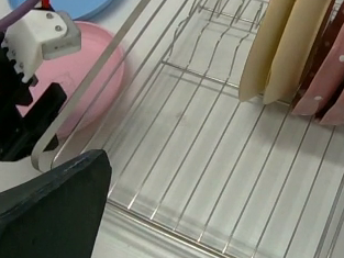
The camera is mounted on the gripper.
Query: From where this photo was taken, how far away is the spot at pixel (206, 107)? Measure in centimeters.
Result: 56.3 cm
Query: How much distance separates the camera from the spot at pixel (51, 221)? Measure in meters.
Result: 0.113 m
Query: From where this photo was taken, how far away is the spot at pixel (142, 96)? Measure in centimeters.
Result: 59.6 cm
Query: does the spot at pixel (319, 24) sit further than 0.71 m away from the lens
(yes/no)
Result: no
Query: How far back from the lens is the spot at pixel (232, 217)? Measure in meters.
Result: 0.486 m
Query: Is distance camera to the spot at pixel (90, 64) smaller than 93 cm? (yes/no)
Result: yes
